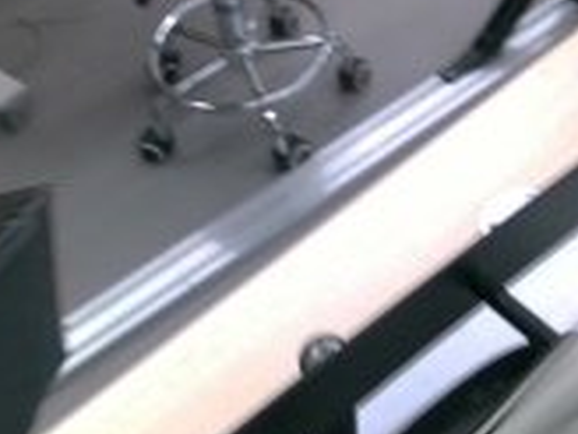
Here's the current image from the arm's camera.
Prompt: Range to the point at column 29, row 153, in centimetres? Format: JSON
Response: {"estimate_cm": 139.2}

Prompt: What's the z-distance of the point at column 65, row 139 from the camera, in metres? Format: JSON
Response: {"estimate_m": 1.401}

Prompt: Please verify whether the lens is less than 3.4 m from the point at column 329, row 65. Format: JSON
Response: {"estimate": true}

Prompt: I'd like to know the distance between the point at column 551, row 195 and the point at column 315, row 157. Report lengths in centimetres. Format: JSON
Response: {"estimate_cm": 113.1}

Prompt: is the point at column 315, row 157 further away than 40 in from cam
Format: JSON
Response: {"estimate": true}

